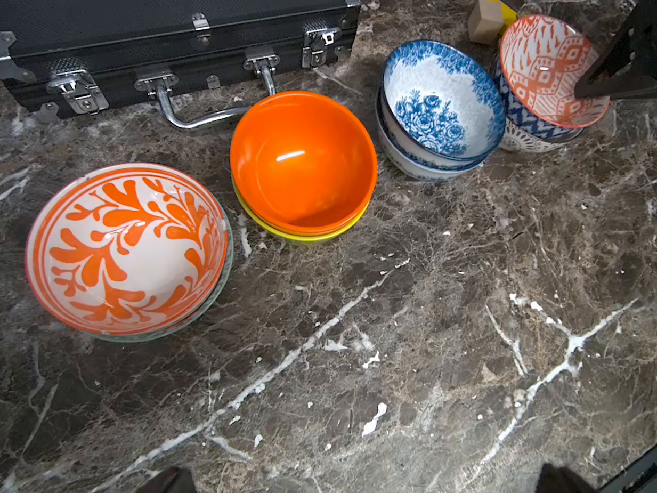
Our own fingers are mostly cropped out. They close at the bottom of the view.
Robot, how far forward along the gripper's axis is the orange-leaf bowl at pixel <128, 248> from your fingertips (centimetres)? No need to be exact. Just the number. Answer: 19
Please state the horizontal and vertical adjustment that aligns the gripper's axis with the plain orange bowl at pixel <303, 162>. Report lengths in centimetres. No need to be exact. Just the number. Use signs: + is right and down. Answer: [-5, -3]
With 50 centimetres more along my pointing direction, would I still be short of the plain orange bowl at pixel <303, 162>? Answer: no
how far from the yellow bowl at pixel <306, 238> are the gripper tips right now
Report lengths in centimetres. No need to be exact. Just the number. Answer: 20
